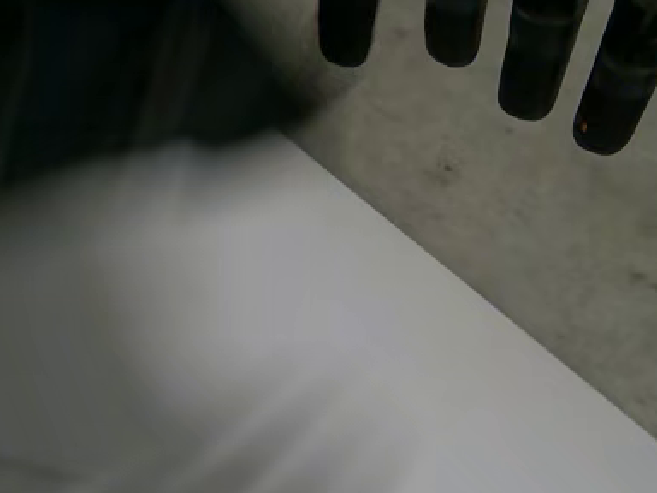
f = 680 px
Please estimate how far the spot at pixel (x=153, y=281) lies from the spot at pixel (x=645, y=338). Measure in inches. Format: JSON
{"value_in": 18.5}

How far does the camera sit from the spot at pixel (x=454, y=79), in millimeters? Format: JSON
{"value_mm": 653}

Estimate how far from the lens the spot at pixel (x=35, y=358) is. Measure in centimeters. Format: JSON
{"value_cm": 27.8}

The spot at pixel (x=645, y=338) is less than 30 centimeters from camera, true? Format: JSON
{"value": false}

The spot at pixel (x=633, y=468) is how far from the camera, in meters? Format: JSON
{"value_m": 0.538}

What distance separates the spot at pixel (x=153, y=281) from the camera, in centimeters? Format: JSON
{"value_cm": 36.8}

